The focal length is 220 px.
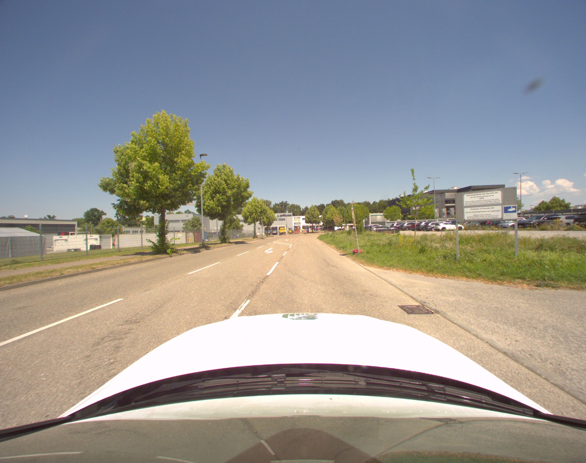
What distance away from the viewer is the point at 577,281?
4909mm

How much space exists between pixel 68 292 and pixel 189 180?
11.0 metres

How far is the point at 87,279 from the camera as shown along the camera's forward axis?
7.22 metres

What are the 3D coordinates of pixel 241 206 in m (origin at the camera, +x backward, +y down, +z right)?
(-27.70, -2.90, -7.03)

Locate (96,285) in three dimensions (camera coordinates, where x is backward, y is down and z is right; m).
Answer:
(-6.41, 1.59, -5.87)

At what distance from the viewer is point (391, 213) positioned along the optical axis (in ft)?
262

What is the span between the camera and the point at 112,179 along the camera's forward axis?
13077 mm

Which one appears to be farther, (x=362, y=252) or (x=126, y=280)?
(x=362, y=252)

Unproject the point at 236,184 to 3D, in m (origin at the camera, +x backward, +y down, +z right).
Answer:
(-23.30, -4.77, -6.45)

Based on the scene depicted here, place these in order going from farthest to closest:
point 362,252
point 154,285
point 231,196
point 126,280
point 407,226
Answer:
point 407,226, point 231,196, point 362,252, point 126,280, point 154,285

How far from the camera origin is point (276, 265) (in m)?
9.73

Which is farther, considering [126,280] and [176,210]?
[176,210]

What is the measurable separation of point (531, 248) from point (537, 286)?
3031mm

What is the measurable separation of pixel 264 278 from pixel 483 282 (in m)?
6.07

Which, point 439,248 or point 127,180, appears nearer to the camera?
point 439,248

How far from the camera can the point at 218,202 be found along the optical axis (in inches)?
899

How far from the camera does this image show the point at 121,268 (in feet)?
30.5

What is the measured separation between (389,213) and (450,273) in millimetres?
78625

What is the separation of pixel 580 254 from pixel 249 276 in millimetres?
9097

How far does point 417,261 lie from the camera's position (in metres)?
8.26

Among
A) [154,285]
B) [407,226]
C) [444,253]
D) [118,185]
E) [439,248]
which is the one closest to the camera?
[154,285]

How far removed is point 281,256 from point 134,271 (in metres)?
7.16

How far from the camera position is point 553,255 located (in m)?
6.11
